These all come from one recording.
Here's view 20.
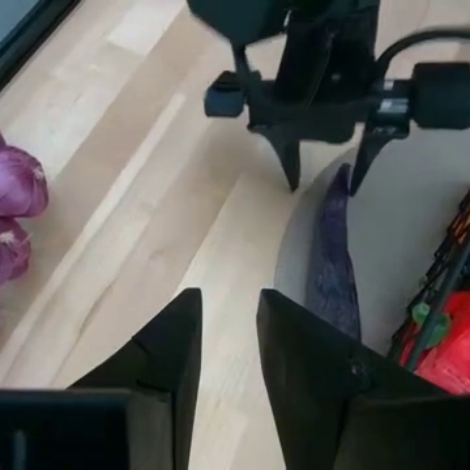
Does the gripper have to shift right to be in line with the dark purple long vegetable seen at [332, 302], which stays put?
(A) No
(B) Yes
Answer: (B) Yes
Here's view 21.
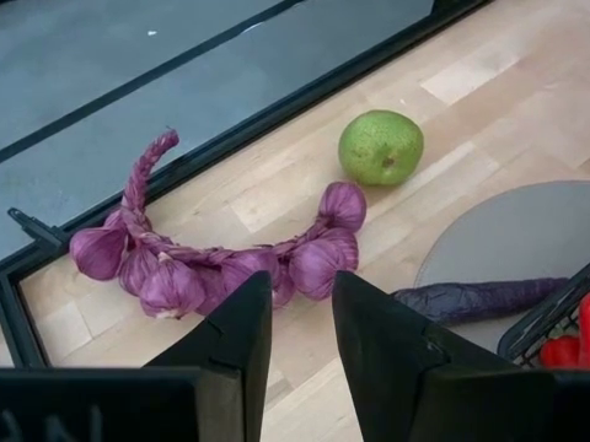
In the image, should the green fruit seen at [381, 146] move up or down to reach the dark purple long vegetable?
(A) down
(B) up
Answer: (A) down
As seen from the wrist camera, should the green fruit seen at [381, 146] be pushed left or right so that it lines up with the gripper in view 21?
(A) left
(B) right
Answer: (A) left
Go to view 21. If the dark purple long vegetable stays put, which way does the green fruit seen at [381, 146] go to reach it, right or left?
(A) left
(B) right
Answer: (B) right
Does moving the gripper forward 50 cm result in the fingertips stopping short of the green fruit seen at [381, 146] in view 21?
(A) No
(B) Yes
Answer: (A) No
